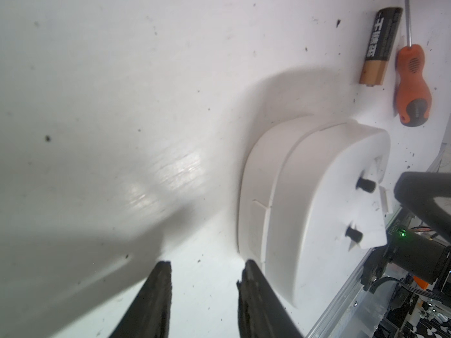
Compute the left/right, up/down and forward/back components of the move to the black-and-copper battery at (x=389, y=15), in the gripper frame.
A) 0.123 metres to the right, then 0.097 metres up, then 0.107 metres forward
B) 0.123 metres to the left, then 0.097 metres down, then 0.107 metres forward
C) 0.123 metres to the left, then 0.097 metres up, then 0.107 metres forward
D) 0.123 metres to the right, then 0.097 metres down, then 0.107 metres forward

A)

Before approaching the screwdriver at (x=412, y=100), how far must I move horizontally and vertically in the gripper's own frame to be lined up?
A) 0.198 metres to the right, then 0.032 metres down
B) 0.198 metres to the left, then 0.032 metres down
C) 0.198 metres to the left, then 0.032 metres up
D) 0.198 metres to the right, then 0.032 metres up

D)

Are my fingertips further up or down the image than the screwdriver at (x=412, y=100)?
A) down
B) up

A)

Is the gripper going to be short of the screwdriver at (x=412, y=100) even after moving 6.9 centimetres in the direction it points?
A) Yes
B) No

A)

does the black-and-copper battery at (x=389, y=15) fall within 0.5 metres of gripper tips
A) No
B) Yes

B)

